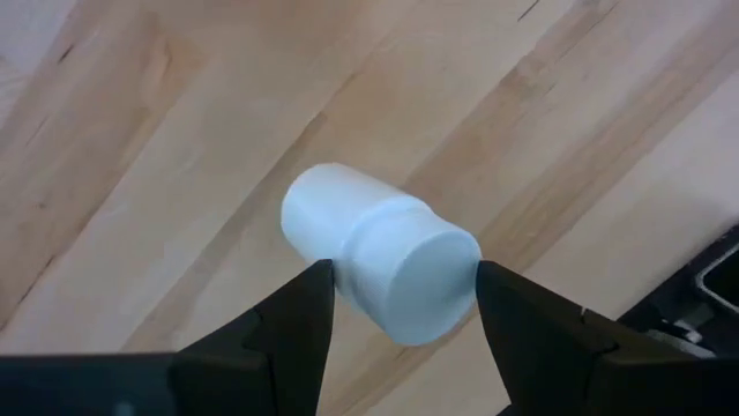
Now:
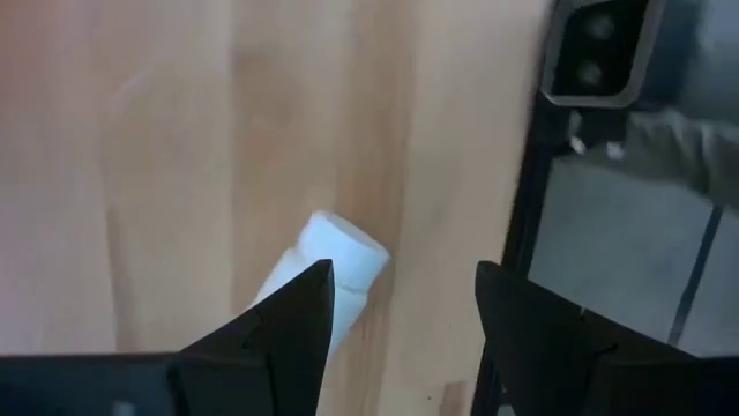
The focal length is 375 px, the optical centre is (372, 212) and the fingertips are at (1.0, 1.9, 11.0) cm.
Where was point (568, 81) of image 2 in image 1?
[721, 283]
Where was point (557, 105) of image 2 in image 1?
[703, 291]
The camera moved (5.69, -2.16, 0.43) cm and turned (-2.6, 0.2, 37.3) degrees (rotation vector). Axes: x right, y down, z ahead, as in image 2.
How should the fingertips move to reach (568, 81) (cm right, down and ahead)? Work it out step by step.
In image 1: (721, 283)
Lens distortion: small
With the camera's turn undone = (721, 283) rotated by (2.6, -0.2, -37.3) degrees = (687, 41)
Shift in x = 687 − 568 = 119 px
Pixels from centre = 687 − 372 = 315 px
Depth = (focal length × move right − pixels from centre × move ahead) / shift = (375 × 5.69 − 315 × 0.43) / 119 = (2133.75 − 135.45) / 119 = 1998.3 / 119 = 16.8 cm
Right of the camera = (x − centre x) × depth / focal length = (568 − 372) × 16.8 / 375 = 8.8 cm
Down from the camera = (y − centre y) × depth / focal length = (81 − 212) × 16.8 / 375 = -5.9 cm
From the fingertips = (right, down, depth) − fingertips = (8.8, -5.9, 16.8) − (1.0, 1.9, 11.0) = (7.8, -7.8, 5.8) cm
Would the fingertips close on that exact spot? no
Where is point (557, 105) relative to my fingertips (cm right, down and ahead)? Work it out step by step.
In image 1: (703, 291)
Lens distortion: small
With the camera's turn undone = (703, 291) rotated by (2.6, -0.2, -37.3) degrees = (677, 59)
Shift in x = 677 − 557 = 120 px
Pixels from centre = 677 − 372 = 305 px
Depth = (focal length × move right − pixels from centre × move ahead) / shift = (375 × 5.69 − 305 × 0.43) / 120 = (2133.75 − 131.15) / 120 = 2002.6 / 120 = 16.7 cm
Right of the camera = (x − centre x) × depth / focal length = (557 − 372) × 16.7 / 375 = 8.2 cm
Down from the camera = (y − centre y) × depth / focal length = (105 − 212) × 16.7 / 375 = -4.8 cm
From the fingertips = (right, down, depth) − fingertips = (8.2, -4.8, 16.7) − (1.0, 1.9, 11.0) = (7.2, -6.7, 5.7) cm
Would the fingertips close on that exact spot? no
